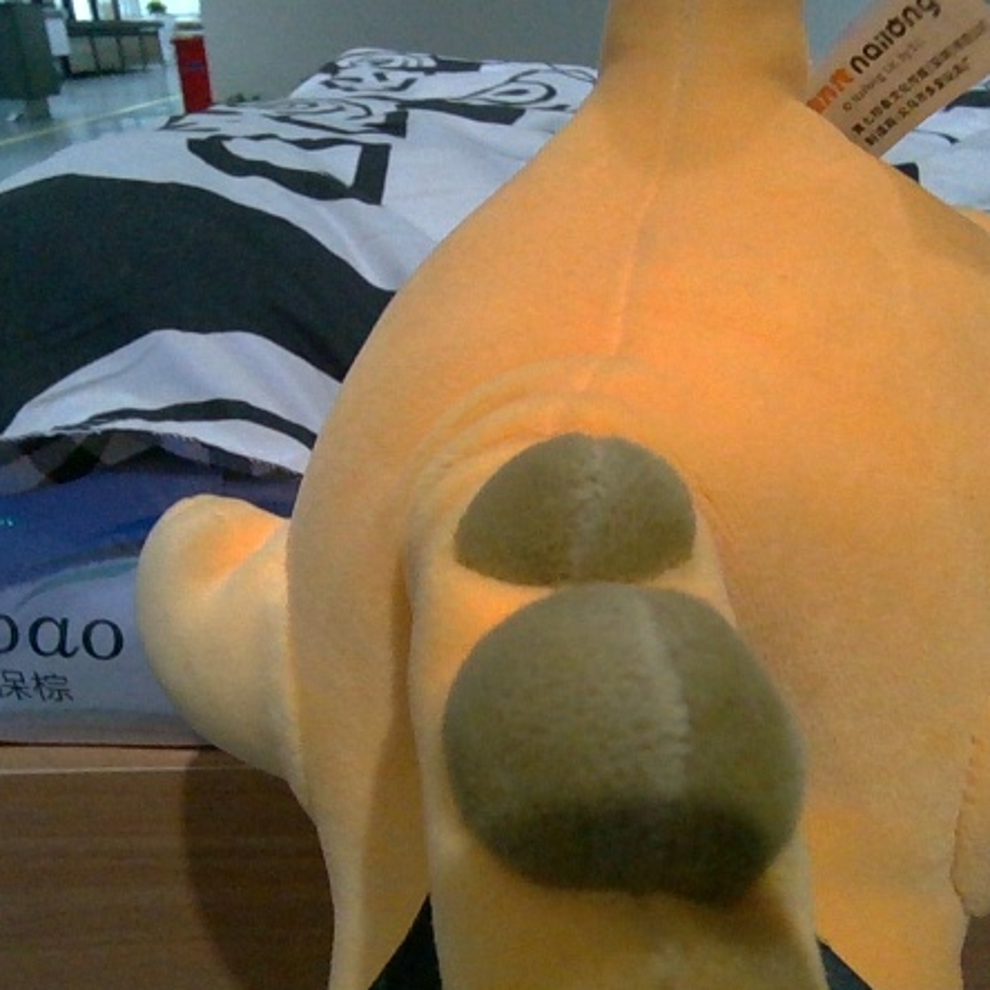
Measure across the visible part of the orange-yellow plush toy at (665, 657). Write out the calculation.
Physical size ≈ 11.6 cm
Opposite edges: (368, 343), (958, 967)
Apparent size = √((958 - 368)² + (967 - 343)²) = 859 px
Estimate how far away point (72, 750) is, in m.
0.256
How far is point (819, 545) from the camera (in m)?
0.102
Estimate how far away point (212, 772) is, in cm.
24.9
